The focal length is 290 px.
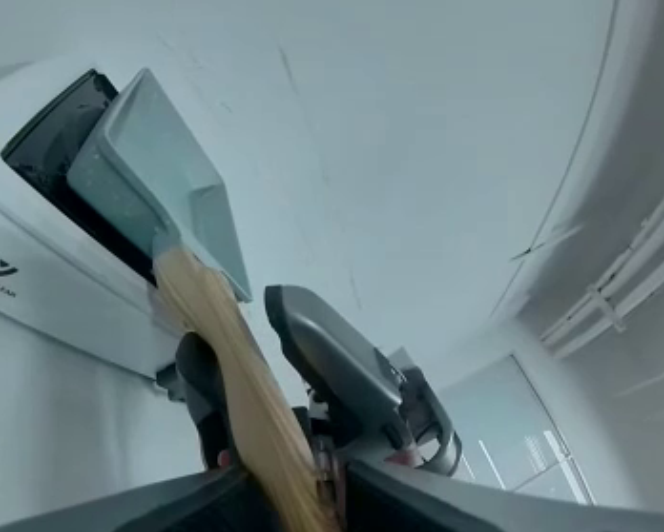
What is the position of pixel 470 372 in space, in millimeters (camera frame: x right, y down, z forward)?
(1352, 973, 2530)

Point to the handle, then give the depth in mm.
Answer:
(254, 412), 84 mm

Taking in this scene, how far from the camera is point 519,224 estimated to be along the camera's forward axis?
1327 mm

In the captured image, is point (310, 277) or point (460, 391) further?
point (460, 391)

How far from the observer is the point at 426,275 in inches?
50.75

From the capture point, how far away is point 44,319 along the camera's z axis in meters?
0.115

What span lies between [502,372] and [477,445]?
0.728 m

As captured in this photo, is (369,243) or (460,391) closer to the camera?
(369,243)

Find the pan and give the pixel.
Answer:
[170,193]

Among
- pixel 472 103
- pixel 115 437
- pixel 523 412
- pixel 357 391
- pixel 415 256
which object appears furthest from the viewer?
pixel 523 412

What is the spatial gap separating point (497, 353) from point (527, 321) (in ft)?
1.630

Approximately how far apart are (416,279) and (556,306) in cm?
241.8

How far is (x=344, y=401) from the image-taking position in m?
0.110

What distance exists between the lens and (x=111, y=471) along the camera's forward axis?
0.404 feet

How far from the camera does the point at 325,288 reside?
3.412ft

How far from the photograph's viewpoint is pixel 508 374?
2.444 m

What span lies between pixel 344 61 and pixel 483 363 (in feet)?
9.177

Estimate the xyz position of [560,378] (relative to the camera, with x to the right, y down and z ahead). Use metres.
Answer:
(2.236, 0.966, 2.298)

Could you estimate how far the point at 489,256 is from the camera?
1433mm
